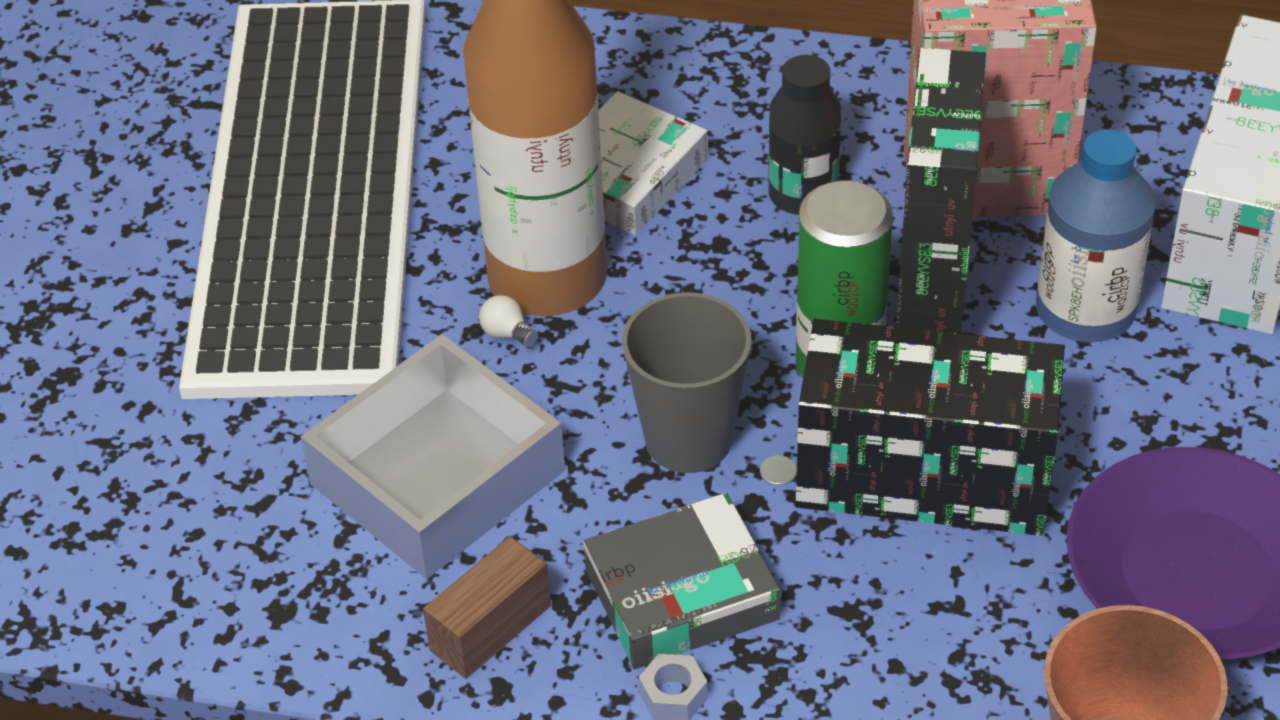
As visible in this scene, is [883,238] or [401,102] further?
[401,102]

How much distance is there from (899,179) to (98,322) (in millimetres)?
521

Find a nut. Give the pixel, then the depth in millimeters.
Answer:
(673, 672), 1352 millimeters

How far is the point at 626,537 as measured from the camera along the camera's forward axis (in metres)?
1.39

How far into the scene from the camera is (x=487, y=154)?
145.9 cm

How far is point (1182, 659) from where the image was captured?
1287mm

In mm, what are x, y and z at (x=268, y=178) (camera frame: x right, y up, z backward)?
(-241, 118, -1612)

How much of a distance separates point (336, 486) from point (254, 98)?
353 mm

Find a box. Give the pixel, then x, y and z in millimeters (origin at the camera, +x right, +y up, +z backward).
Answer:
(940,189), at (168, 95, -1391)

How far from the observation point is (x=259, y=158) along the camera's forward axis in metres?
1.62

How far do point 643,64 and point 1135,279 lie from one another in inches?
15.54

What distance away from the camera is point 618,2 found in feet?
9.53

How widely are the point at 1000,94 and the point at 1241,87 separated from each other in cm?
14.8

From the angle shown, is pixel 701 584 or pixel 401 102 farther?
pixel 401 102

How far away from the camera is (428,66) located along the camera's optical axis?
67.23 inches

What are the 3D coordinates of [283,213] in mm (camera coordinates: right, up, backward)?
(-228, 94, -1590)

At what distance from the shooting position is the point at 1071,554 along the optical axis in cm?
138.1

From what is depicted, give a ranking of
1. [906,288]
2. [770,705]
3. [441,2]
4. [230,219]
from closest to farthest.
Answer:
1. [770,705]
2. [906,288]
3. [230,219]
4. [441,2]

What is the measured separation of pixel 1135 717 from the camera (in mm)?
1329
